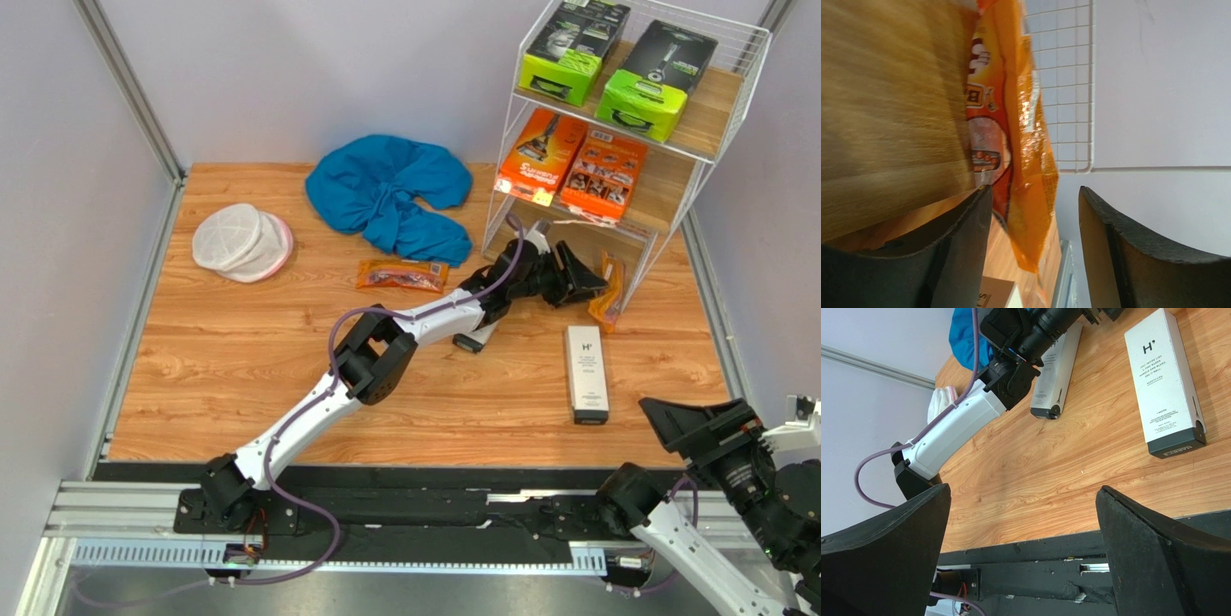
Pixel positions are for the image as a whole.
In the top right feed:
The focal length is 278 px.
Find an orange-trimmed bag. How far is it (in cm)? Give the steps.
Location: (1016, 147)
Endpoints: (970, 146), (1047, 131)
Apparent size = sqrt((1047 - 970)**2 + (146 - 131)**2) = 78 px
Real size ~ 4.6 cm
Distance from the camera = focal length * real size / apparent size = 278 * 4.6 / 78 = 16.4 cm
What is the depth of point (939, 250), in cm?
7.0
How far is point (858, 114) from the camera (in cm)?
9.2
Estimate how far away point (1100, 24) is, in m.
0.36
